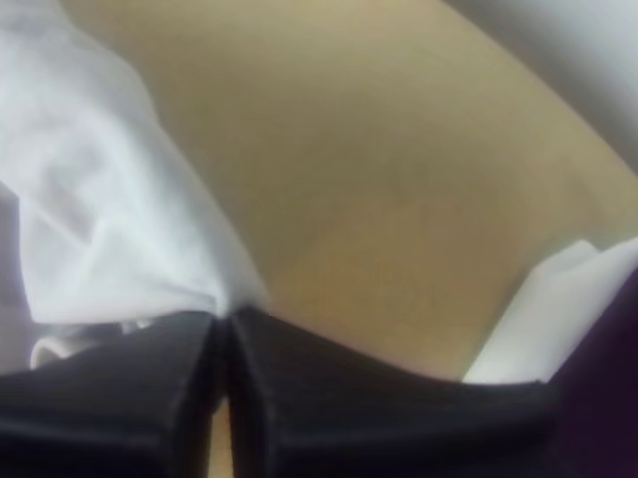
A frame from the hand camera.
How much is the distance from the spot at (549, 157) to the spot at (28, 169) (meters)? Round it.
approx. 0.21 meters
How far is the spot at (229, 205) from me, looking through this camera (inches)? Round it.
approx. 6 inches
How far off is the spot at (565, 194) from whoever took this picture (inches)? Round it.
approx. 8 inches
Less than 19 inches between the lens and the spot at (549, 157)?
yes
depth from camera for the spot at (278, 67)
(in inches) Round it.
approx. 7 inches
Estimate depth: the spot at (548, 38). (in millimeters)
approx. 386 millimeters
